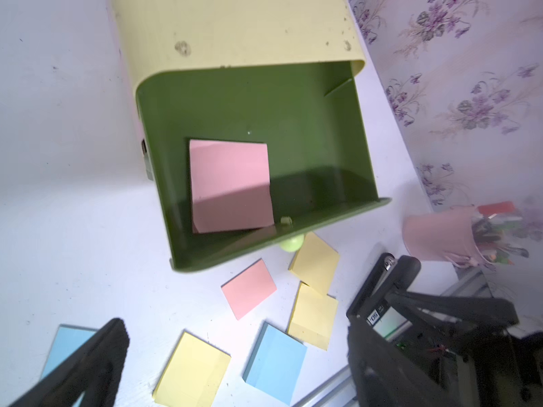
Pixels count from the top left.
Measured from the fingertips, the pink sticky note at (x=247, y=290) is 266 mm away.
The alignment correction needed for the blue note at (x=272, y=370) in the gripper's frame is 43 mm to the right and 268 mm down.
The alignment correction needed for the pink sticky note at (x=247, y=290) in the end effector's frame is 7 mm to the right and 185 mm down.
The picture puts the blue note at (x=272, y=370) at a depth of 331 mm.
